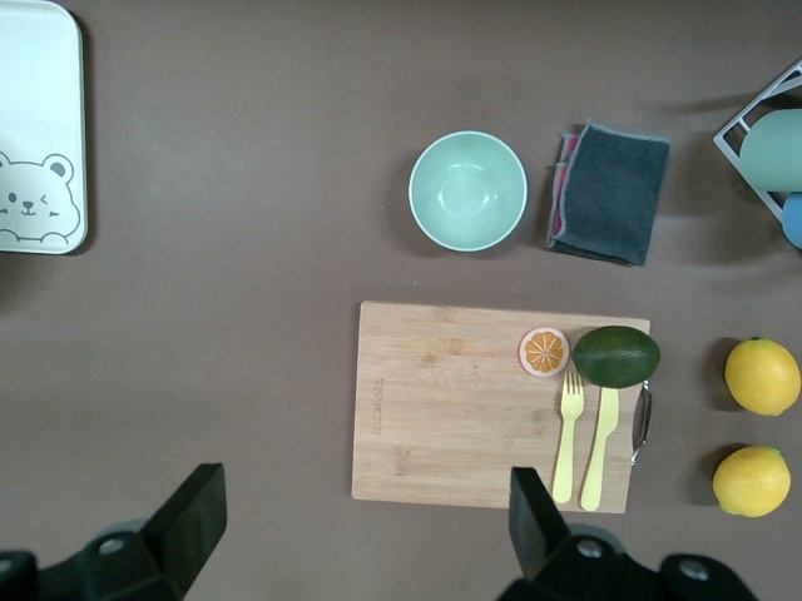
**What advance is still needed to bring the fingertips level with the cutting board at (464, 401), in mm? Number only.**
386

